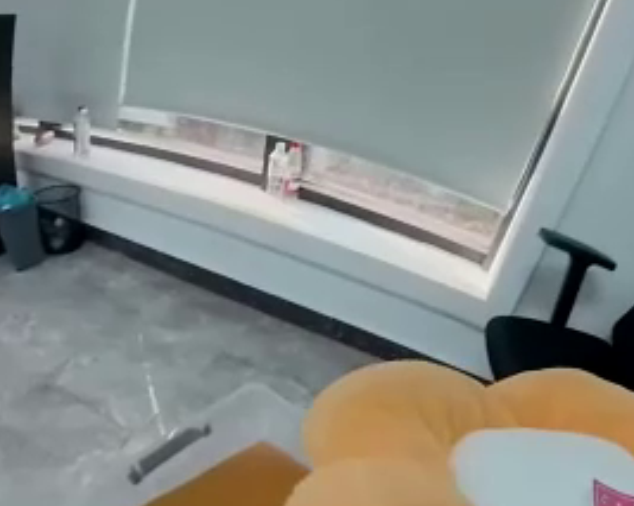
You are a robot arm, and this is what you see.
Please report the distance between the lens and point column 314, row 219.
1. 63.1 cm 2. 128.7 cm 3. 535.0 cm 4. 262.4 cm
2
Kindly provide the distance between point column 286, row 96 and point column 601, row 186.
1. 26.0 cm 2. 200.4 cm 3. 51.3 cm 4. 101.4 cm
4
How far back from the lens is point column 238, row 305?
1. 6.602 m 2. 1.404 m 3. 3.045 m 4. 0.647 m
2
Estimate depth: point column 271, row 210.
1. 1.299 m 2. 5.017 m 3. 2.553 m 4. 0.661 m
1
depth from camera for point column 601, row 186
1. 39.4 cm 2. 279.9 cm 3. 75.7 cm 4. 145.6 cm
3
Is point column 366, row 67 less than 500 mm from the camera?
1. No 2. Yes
1
